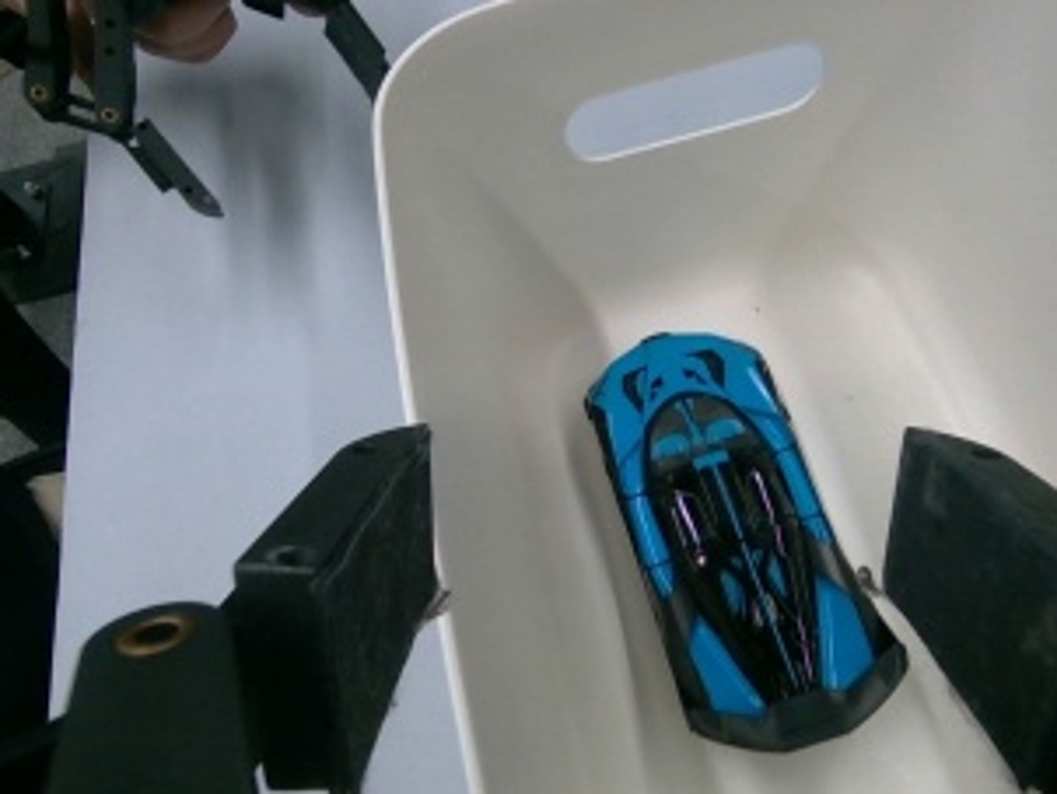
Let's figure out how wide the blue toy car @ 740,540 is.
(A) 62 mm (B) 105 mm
(A)
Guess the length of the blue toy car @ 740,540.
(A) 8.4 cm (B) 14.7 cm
(B)
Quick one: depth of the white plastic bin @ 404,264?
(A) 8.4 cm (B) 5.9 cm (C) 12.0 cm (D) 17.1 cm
(D)
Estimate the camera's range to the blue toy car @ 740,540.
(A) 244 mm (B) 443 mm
(A)
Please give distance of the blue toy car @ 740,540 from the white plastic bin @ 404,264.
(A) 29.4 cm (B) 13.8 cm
(B)
